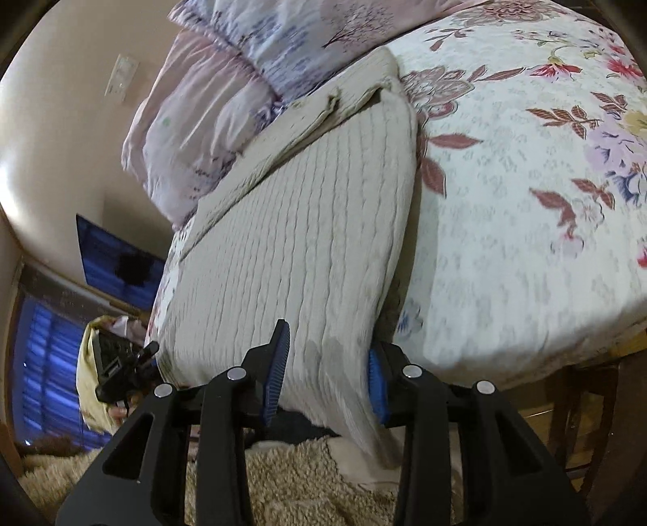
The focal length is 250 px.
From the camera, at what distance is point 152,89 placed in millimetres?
361

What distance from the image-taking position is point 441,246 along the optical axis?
0.397 ft

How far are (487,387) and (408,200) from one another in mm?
107

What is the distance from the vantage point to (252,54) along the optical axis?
0.343m

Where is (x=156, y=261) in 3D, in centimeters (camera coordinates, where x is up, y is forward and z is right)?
(1.0, 101.0, -79.4)

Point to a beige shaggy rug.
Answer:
(291, 486)

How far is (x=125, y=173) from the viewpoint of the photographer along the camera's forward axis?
2.324 ft

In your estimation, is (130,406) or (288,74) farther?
(288,74)

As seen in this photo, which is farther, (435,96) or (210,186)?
(210,186)

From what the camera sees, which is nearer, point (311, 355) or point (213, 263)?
point (311, 355)

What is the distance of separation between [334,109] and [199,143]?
1.233 ft

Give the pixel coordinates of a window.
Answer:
[45,356]

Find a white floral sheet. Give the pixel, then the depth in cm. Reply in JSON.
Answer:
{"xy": [526, 227], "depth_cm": 8.9}

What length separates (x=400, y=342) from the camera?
0.385ft

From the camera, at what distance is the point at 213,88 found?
0.387 m

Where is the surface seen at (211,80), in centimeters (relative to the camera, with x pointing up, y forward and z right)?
(37.8, 37.5, -22.9)

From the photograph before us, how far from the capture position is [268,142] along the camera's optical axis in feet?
1.190

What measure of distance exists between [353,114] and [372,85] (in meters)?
0.039

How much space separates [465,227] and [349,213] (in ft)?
0.269

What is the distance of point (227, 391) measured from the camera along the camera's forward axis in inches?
2.79
